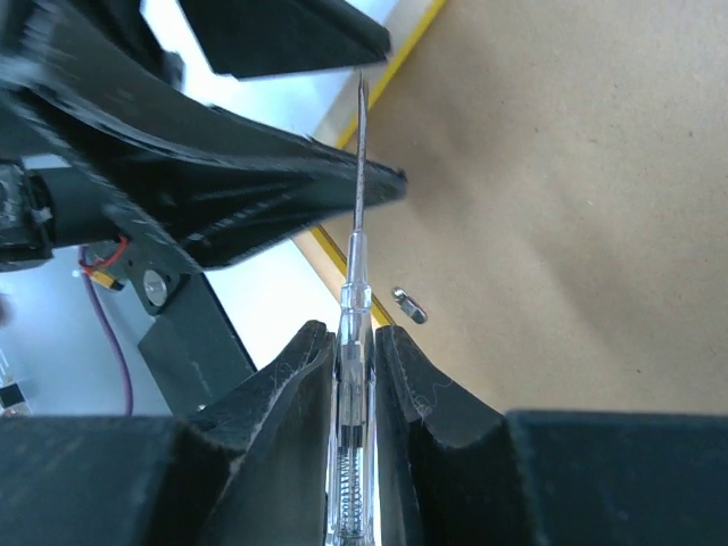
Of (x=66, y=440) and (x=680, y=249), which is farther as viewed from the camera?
(x=680, y=249)

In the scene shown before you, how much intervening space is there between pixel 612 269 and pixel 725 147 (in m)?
0.055

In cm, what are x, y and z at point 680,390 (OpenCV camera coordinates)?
(12.1, 4.5, 18.7)

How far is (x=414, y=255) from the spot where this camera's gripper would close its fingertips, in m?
0.106

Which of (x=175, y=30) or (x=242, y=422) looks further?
(x=175, y=30)

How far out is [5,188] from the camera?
323 millimetres

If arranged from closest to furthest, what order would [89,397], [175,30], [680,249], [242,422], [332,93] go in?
1. [242,422]
2. [680,249]
3. [332,93]
4. [175,30]
5. [89,397]

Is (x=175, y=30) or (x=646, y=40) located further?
(x=175, y=30)

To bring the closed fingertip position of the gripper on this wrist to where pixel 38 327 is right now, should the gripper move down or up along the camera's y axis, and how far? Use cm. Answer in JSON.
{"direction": "down", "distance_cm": 5.0}

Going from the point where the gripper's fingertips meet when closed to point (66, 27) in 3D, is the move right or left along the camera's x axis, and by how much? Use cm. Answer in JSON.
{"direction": "left", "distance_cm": 5.8}

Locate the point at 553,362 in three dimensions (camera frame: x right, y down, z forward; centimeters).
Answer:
(8.3, 3.9, 21.6)

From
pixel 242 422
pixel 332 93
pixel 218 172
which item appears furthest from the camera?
pixel 332 93

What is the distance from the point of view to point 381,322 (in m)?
0.265

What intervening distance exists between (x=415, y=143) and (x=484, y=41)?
53 millimetres

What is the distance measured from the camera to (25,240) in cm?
33.1

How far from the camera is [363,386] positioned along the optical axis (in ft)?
0.410

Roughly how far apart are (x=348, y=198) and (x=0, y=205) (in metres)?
0.276

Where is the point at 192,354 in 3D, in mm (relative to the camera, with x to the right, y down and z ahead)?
(-140, 66, 402)

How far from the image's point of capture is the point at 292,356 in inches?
4.36

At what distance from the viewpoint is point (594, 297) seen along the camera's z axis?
0.656 feet

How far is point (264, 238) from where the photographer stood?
178mm

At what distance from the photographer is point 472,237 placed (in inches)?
8.91

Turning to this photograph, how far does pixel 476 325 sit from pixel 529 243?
48mm

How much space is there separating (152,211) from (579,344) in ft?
0.564

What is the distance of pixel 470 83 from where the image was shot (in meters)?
0.212

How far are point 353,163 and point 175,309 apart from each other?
0.294m

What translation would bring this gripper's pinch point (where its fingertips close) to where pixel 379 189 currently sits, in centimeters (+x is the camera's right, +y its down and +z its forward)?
(0.8, -4.7, 2.1)
